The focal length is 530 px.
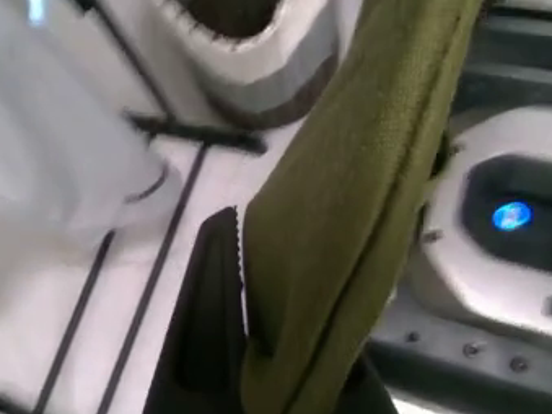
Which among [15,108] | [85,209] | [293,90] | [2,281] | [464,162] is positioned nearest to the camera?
[464,162]

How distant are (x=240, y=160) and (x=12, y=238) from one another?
587mm

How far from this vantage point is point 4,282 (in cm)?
118.1

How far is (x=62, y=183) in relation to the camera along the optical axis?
729 mm

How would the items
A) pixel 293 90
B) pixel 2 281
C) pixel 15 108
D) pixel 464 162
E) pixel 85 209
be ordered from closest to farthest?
pixel 464 162, pixel 15 108, pixel 85 209, pixel 293 90, pixel 2 281

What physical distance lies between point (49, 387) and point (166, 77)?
2.572 ft

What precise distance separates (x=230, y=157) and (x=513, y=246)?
0.906m

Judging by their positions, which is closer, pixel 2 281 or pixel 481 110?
pixel 481 110

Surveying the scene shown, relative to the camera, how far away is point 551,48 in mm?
382

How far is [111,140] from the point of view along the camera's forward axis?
70.7 cm

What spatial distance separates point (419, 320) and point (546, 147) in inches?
5.23

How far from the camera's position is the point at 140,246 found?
3.784 ft

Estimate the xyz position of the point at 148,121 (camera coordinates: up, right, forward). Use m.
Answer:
(0.204, -0.306, 1.258)

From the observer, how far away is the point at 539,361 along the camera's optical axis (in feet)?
1.072

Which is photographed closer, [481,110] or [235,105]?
[481,110]

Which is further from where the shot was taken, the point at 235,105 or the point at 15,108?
the point at 235,105

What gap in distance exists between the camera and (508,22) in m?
0.388

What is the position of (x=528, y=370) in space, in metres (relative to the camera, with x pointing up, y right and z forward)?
(-0.096, 0.145, 0.326)

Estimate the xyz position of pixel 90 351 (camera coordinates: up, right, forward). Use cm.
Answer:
(-31.1, -39.9, 108.1)

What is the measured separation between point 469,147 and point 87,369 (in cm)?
96.0

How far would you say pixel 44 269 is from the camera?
1175 millimetres

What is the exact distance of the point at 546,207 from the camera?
35.9 cm

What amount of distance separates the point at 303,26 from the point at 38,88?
460 millimetres
